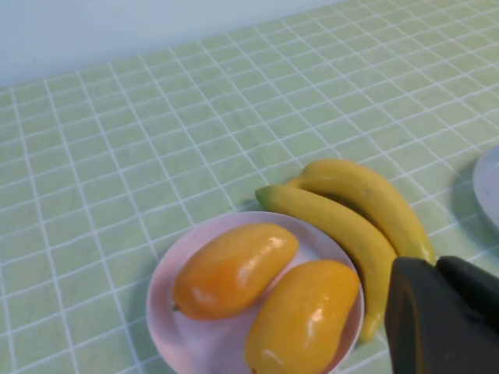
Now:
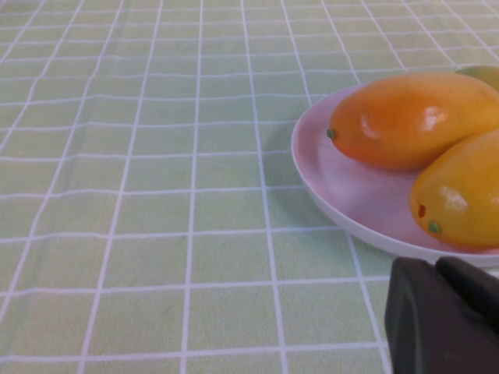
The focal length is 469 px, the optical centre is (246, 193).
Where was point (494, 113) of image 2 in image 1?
[285, 260]
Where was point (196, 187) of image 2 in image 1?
out of view
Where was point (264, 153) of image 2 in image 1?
[129, 324]
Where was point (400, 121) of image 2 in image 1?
[222, 294]
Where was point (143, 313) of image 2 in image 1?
out of view
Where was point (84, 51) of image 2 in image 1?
out of view
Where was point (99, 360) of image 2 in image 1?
out of view
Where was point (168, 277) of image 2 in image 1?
out of view
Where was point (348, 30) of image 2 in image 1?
[167, 150]
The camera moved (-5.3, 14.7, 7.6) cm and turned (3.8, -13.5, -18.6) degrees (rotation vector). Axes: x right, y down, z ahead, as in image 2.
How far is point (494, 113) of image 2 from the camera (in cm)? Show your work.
Same point in image 1: (285, 260)
Lens distortion: small
Without the rotation = (285, 260) rotated by (-3.8, 13.5, 18.6) degrees = (369, 323)
Disparity in y = 323 - 113 = 210 px
Pixels from centre = 323 - 193 = 130 px
Depth = (focal length × move down - pixels from centre × move ahead) / disparity = (469 × 14.7 - 130 × 7.6) / 210 = (6894.3 - 988) / 210 = 5906.3 / 210 = 28.1 cm
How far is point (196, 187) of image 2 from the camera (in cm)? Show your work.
Same point in image 1: out of view, so can't triangulate
Estimated depth ≈ 31.6 cm
